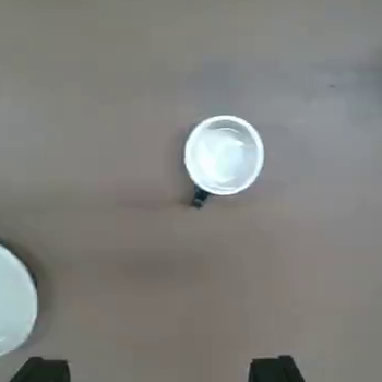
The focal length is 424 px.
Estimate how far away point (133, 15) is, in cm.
57.2
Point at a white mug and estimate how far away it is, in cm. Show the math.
Position in the image: (225, 155)
Opposite edges: (184, 166), (263, 147)
Size in pixels = √((263 - 184)² + (166 - 147)²) = 81 px
Actual size ≈ 10.1 cm
Distance = focal length × actual size / size in pixels = 424 × 10.1 / 81 = 52.9 cm
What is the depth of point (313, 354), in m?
0.639
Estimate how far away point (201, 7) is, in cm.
56.1
